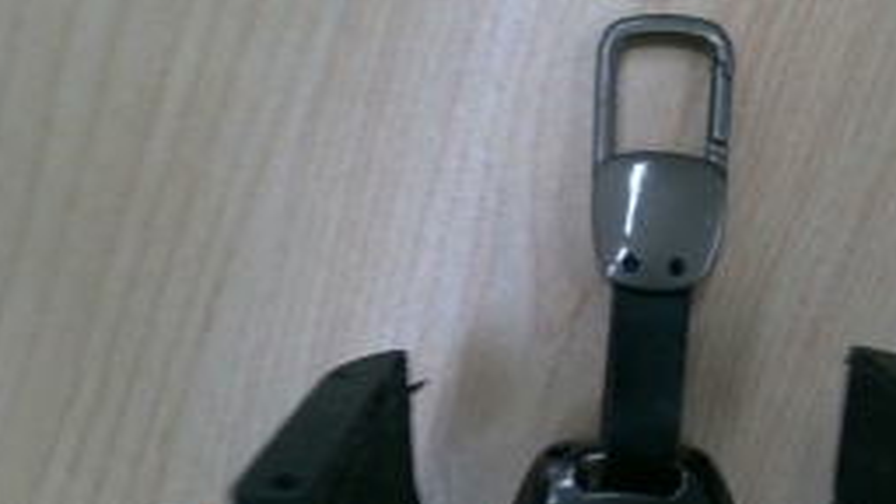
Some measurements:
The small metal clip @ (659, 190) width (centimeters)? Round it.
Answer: 2 cm.
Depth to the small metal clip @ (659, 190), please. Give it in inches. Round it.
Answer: 4 in.
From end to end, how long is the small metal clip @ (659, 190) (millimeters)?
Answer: 43 mm.
